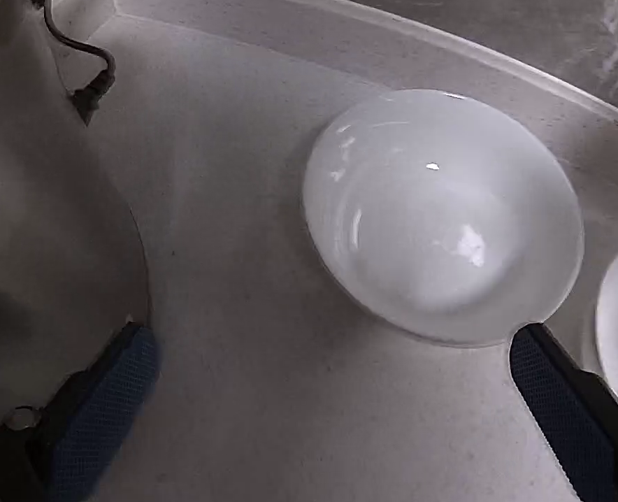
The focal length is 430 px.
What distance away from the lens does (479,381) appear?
25.4cm

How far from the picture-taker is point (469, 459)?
0.231 meters

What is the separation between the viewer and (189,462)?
0.227 meters

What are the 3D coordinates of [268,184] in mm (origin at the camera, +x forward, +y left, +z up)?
(315, 30, 49)

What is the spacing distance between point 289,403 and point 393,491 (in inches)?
3.24

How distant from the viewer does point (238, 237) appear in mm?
295

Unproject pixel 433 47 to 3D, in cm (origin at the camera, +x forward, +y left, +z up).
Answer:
(30.6, -9.8, 16.0)

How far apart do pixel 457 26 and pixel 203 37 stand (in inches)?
9.87

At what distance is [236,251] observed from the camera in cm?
29.0

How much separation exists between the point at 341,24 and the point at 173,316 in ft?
0.864

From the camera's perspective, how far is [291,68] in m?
0.370

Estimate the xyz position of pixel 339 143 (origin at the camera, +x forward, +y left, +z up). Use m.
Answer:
(0.308, -0.022, 0.078)

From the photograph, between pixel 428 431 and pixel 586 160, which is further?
pixel 586 160

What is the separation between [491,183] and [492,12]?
13.4cm

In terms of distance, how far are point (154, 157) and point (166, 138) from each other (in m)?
0.021

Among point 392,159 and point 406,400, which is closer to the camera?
point 406,400

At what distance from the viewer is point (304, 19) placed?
1.105 ft

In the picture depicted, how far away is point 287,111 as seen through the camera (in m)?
0.347

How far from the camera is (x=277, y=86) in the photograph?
36.0 centimetres

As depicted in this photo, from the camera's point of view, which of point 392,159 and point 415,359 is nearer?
point 415,359

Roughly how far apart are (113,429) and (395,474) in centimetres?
19.4
